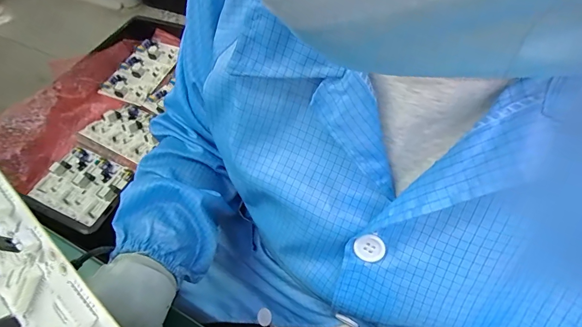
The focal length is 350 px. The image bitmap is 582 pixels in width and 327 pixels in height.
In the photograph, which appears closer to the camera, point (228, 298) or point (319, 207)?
point (319, 207)

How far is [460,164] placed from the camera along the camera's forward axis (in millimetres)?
176

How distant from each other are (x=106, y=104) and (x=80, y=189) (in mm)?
266

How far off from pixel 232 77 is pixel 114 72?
34.47 inches

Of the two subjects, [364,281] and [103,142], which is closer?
[364,281]

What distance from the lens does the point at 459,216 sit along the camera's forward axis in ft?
0.64

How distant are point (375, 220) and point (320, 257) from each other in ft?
0.20

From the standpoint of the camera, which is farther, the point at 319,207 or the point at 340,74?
the point at 319,207

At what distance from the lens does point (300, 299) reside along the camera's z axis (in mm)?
365

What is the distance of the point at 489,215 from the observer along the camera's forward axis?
0.18 m

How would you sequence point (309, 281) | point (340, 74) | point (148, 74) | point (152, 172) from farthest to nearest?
point (148, 74)
point (152, 172)
point (309, 281)
point (340, 74)

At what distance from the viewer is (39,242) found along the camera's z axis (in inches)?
6.72

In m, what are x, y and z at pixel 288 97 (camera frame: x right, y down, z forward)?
(-0.002, -0.046, 0.239)

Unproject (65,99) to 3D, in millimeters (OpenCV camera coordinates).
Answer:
(-553, -158, 850)

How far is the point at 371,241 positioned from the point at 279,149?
0.09 m

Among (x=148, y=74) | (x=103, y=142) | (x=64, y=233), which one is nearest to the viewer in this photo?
(x=64, y=233)

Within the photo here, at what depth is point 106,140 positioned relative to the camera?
0.81 metres

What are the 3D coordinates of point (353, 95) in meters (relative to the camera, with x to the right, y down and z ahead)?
(0.037, -0.040, 0.206)

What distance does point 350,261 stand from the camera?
0.23m

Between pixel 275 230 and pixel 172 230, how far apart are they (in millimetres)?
112

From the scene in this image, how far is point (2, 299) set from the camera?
19.5cm

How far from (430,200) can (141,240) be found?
252mm

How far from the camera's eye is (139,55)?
0.99 m
